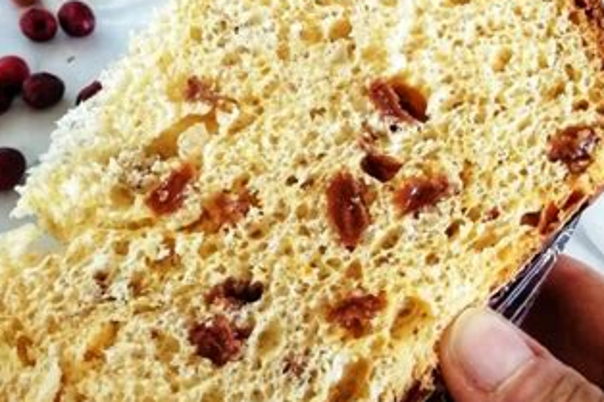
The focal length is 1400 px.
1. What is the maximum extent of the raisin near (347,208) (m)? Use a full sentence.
Lengthwise, the raisin near (347,208) comes in at around 0.015 metres.
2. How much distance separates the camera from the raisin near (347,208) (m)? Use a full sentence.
The distance from the camera to the raisin near (347,208) is 0.294 metres.
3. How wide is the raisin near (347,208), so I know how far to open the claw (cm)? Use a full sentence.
Edge to edge, the raisin near (347,208) spans 0.8 centimetres.
